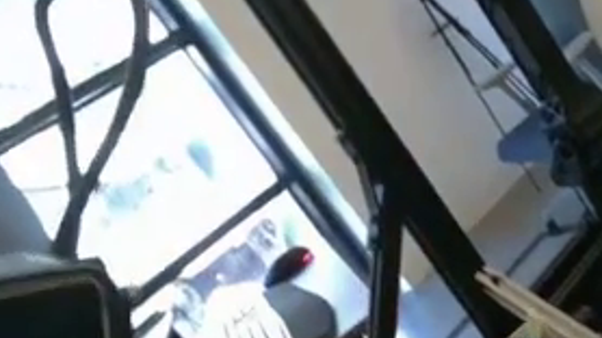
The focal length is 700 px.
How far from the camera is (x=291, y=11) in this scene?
63.2 cm

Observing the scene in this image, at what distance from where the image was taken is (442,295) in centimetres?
69.7

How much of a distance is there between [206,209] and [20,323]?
333.1 cm

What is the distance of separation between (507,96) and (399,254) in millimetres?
2865

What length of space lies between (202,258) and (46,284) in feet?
10.77

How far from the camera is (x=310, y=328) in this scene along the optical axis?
0.99 meters

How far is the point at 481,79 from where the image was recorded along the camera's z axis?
130.25 inches

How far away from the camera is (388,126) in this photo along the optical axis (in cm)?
64.2

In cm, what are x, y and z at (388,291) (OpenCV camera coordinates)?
(7.7, 10.8, 61.2)

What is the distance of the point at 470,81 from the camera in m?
3.31

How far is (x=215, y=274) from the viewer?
11.279 feet

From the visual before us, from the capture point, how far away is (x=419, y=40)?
3.28 metres

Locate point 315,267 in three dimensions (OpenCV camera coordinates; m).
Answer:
(0.030, 0.189, 1.357)

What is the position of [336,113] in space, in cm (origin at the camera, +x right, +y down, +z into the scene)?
(3.4, -4.8, 63.5)

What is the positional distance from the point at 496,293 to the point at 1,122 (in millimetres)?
2907

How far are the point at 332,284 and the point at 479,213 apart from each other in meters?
2.24

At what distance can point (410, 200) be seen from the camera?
25.13 inches
